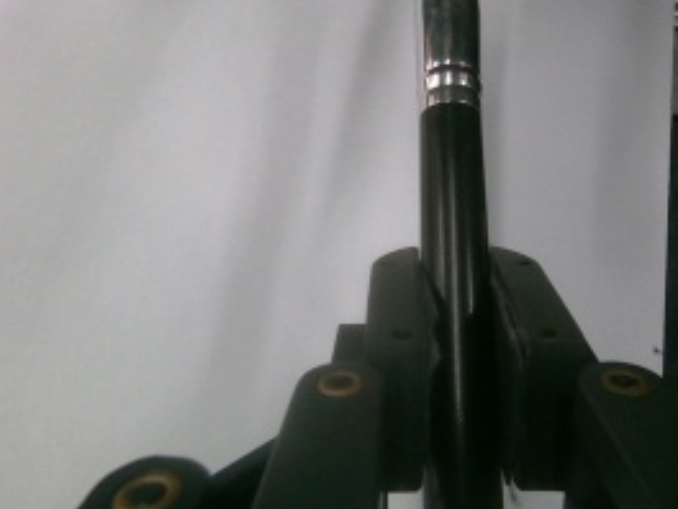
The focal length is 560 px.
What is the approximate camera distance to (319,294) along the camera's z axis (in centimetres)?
17.3

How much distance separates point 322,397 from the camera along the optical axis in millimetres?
65

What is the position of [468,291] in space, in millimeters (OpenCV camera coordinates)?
(20, 6, 85)

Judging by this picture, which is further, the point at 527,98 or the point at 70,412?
the point at 527,98

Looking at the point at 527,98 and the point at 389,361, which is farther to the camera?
the point at 527,98

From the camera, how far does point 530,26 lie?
0.715 ft

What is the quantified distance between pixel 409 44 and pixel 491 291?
6.12 inches

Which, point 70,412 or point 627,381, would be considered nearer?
point 627,381

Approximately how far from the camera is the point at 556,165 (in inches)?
7.56

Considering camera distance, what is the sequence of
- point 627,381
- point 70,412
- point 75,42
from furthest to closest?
1. point 75,42
2. point 70,412
3. point 627,381

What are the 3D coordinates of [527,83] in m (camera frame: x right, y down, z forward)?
(0.072, -0.065, 0.207)

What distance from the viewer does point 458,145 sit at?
8.8 cm

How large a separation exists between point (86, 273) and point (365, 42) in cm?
12.9

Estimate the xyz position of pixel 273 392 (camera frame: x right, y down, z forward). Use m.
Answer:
(-0.018, 0.039, 0.161)

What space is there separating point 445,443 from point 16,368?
0.134m

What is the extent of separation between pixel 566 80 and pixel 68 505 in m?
0.213

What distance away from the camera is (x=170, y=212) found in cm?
18.5

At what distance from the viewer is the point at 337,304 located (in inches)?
6.76

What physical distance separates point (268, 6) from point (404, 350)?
18.8cm

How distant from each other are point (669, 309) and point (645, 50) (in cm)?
12.0

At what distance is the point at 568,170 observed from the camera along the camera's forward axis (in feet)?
0.626

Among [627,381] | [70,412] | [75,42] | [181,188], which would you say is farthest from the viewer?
[75,42]

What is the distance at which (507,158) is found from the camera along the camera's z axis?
19.3 cm
